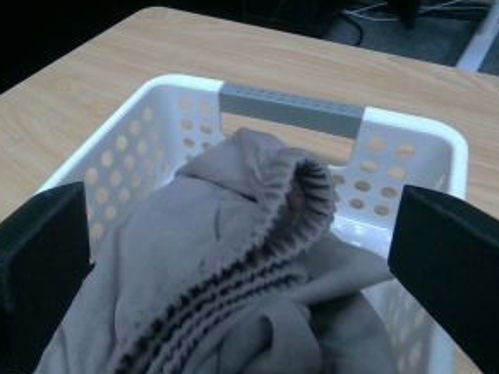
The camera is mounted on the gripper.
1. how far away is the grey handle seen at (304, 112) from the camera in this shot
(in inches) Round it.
Approximately 8 in.
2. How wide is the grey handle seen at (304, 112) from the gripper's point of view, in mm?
15 mm or so.
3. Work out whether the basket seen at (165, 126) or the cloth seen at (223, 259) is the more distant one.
The basket, by depth.
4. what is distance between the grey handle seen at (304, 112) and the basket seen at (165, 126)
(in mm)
Around 90 mm.
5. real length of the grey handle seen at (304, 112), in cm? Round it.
Looks like 8 cm.
